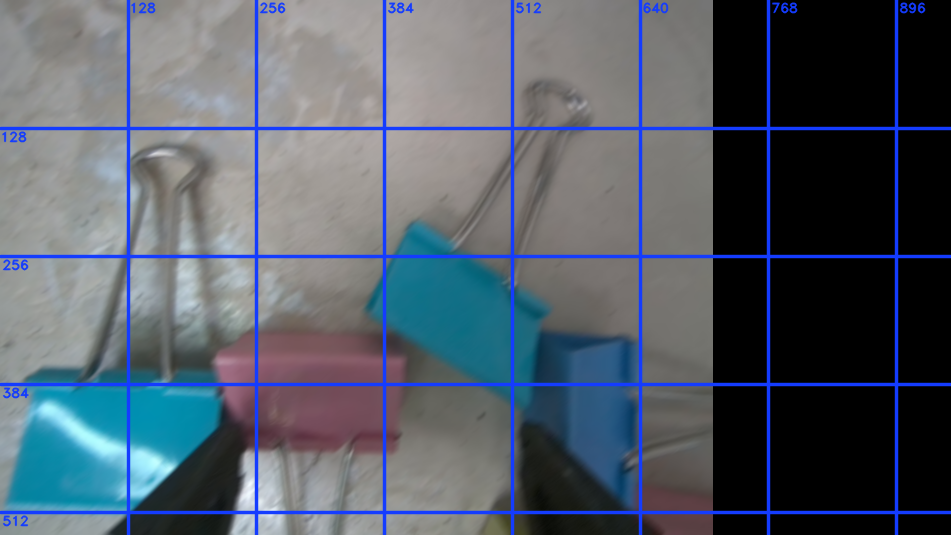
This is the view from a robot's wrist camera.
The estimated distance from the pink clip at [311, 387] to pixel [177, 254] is 62mm.
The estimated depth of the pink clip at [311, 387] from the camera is 100mm.
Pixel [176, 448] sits 101mm from the camera.
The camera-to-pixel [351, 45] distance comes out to 115mm.
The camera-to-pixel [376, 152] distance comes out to 117mm.
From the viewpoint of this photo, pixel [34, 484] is 99mm away.
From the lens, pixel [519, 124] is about 116mm away.
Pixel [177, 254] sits 120mm from the camera.
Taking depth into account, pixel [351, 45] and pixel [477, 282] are 86mm apart.
